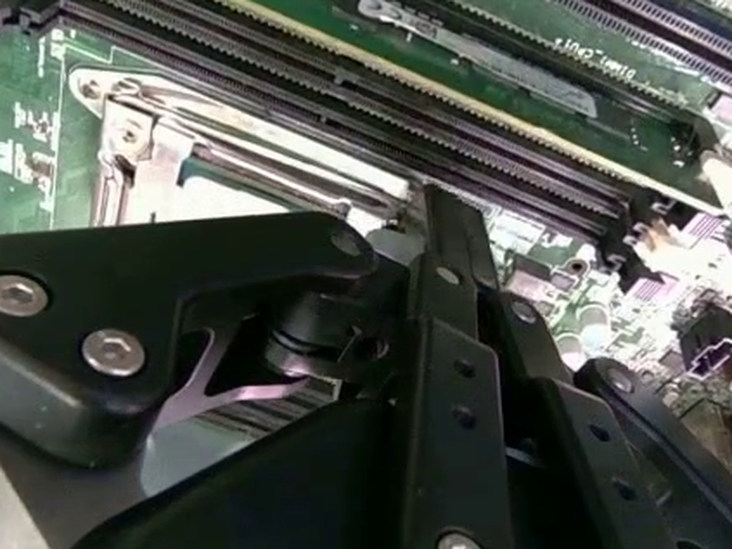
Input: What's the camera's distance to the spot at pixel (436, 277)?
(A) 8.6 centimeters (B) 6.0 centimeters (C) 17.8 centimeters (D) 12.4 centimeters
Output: (D) 12.4 centimeters
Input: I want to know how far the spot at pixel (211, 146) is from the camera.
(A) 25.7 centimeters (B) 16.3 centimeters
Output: (B) 16.3 centimeters
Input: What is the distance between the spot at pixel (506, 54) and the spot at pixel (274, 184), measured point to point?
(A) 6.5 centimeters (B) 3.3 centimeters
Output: (A) 6.5 centimeters
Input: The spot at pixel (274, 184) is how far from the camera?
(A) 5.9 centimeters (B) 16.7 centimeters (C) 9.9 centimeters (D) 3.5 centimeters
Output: (B) 16.7 centimeters
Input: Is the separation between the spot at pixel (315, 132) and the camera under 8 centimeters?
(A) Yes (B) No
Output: (B) No
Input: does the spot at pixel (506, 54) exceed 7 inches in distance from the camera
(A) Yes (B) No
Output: (B) No
